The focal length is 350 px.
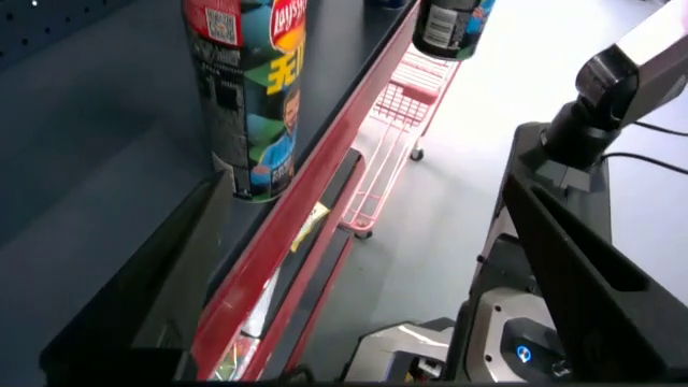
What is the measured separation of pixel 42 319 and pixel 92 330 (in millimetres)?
219

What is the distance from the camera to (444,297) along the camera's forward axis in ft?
4.485

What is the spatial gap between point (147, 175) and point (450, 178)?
1555 millimetres

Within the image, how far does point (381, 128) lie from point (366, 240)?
0.589 m

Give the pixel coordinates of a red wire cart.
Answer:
[398, 118]

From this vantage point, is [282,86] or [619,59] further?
[619,59]

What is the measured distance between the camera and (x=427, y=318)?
131.4 centimetres

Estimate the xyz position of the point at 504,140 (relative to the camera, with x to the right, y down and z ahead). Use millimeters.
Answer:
(855, -316, 1840)

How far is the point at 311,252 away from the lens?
2.452ft

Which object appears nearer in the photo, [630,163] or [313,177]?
[313,177]

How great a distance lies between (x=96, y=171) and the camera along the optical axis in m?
0.292

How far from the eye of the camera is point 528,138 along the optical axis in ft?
1.848

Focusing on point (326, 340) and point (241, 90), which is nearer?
point (241, 90)

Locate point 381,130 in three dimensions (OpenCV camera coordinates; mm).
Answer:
(190, -340, 1715)

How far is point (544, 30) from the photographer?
2.288m

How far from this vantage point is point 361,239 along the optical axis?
1.453m

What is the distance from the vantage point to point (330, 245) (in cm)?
122.4

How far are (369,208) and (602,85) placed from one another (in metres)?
1.021
